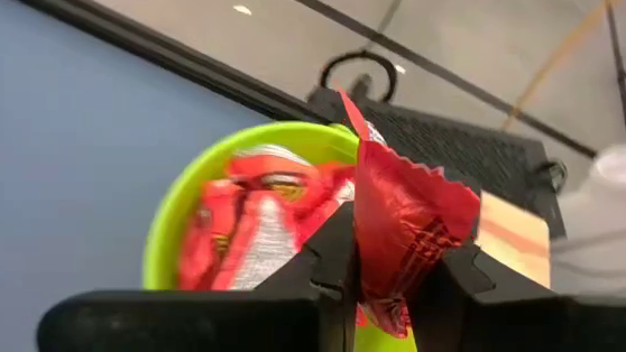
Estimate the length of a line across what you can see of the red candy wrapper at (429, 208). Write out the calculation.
Real size ≈ 2.7 cm
Edge pixels: (355, 216), (480, 203)
Size in the image = √((480 − 355)² + (216 − 203)²) = 126 px
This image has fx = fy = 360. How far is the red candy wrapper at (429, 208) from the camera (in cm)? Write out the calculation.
Distance from the camera = focal length × real size ÷ size in the image = 360 × 2.7 ÷ 126 = 7.7 cm
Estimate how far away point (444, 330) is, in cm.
6.9
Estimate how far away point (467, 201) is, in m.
0.07
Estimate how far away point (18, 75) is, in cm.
26.8
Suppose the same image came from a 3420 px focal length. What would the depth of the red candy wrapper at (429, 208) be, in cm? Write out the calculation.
Distance from the camera = focal length × real size ÷ size in the image = 3420 × 2.7 ÷ 126 = 73.3 cm
